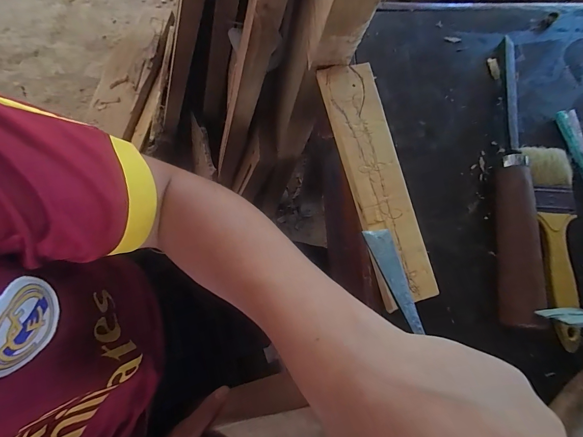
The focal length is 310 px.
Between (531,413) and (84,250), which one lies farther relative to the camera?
(84,250)

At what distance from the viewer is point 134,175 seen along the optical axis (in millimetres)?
217

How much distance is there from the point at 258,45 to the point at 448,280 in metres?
0.365

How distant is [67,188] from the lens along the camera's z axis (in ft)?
0.570

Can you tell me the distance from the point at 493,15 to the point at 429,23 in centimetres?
7.6

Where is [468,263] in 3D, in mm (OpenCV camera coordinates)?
(159, 41, 275)

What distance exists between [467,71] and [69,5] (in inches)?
59.68

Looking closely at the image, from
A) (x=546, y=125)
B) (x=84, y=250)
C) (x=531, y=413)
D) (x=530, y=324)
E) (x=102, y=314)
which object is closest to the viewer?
(x=531, y=413)

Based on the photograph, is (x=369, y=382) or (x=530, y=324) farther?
(x=530, y=324)

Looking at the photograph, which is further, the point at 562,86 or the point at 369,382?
the point at 562,86

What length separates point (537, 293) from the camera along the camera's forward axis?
23.6 centimetres

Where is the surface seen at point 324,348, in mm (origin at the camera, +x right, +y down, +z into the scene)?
(15, 59, 139)

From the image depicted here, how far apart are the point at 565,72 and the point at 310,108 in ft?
0.915

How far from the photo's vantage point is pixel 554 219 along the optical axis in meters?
0.273

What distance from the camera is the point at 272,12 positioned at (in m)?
0.361

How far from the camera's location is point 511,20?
0.342 meters

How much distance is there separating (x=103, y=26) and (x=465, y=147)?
1456 mm

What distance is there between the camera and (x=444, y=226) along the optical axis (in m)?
0.284

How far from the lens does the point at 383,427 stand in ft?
0.386

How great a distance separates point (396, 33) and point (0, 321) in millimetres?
413

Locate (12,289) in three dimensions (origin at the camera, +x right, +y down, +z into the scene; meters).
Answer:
(-0.153, 0.039, 0.168)

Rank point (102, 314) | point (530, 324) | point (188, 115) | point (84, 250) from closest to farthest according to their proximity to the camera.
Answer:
point (84, 250) < point (530, 324) < point (102, 314) < point (188, 115)

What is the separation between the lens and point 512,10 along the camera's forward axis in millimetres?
346
